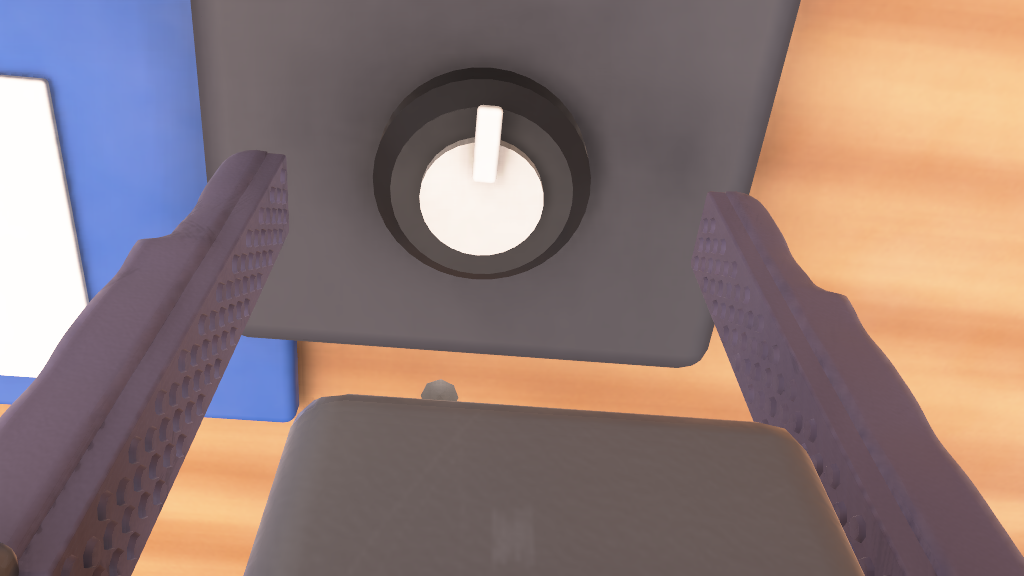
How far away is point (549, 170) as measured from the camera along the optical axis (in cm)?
18.0

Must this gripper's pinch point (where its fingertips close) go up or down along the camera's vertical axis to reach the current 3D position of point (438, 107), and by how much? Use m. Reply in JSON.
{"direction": "up", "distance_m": 0.022}

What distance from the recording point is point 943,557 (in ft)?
0.285

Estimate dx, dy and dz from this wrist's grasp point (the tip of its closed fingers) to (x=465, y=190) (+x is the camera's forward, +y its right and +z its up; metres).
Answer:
(0.009, -0.007, 0.005)

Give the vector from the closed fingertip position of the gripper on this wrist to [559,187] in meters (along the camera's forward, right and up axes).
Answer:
(0.014, 0.013, 0.006)

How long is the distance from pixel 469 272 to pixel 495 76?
4.4 cm

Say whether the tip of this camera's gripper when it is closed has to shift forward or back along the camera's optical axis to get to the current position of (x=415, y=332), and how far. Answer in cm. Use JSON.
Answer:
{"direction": "forward", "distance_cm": 4.9}

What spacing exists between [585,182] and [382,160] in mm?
44

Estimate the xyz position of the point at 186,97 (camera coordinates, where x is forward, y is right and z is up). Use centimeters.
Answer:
(20.7, -7.9, 4.6)

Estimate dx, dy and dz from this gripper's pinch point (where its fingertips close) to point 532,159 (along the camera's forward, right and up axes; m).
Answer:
(0.011, 0.007, 0.012)

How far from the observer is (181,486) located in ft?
0.943

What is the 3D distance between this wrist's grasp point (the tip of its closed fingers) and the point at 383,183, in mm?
30

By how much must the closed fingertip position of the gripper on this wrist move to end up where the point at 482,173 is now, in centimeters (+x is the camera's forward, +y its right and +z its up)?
(0.3, -0.3, 0.8)

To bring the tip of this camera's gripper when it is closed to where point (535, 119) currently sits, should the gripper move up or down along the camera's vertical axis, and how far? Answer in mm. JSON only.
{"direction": "up", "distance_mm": 19}

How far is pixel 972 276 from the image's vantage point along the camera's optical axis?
0.249 m

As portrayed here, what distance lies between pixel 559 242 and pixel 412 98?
1.78 inches

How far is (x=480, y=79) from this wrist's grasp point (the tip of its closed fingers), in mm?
29

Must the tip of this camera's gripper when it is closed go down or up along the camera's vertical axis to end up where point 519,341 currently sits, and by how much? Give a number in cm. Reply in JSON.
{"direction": "down", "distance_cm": 2.9}

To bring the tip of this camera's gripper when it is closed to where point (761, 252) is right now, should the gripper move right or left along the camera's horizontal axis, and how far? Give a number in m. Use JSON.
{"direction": "right", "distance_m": 0.045}

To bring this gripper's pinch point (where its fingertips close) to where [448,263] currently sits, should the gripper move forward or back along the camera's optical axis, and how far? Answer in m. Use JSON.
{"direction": "forward", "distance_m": 0.024}
